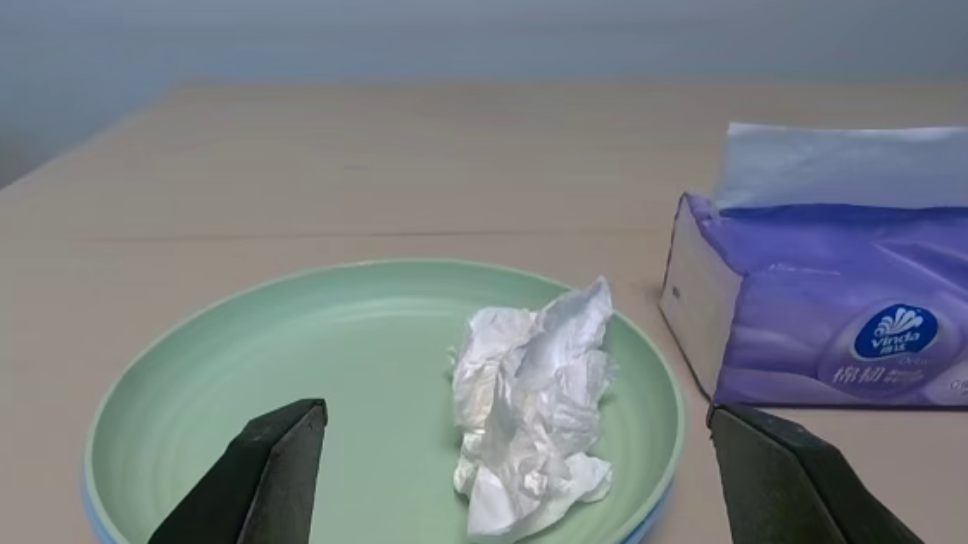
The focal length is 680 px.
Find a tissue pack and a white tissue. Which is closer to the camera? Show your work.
Tissue pack: pixel (839, 273), depth ≈ 24.5 cm
White tissue: pixel (532, 372), depth ≈ 19.4 cm
Comparison: 19.4 < 24.5
Answer: white tissue
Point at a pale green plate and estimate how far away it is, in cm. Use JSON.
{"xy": [359, 337], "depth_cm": 28.7}
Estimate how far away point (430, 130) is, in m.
0.69
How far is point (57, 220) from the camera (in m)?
0.46
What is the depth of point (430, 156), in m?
0.60
